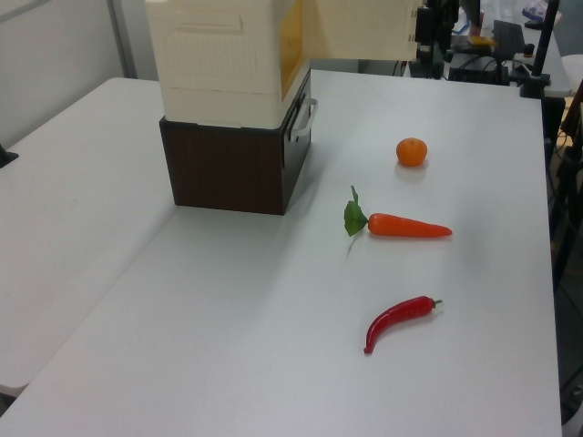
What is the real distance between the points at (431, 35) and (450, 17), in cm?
7.6
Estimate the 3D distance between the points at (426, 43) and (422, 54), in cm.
3.4
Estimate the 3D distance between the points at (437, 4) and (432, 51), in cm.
8.1
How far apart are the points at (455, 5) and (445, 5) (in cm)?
5.6
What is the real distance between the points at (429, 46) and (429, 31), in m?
0.04
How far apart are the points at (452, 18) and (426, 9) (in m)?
0.10
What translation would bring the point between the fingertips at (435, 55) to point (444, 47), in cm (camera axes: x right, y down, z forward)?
2.5, -2.3, 2.8
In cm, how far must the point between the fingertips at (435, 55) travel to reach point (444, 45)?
4.4
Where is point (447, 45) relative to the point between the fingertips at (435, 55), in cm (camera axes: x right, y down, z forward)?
2.9, -2.5, 2.3
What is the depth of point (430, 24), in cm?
97.6
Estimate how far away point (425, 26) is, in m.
0.98
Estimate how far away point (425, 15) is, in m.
0.97
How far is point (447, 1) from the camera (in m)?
1.02
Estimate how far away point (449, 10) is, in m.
1.02
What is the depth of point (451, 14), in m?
1.03
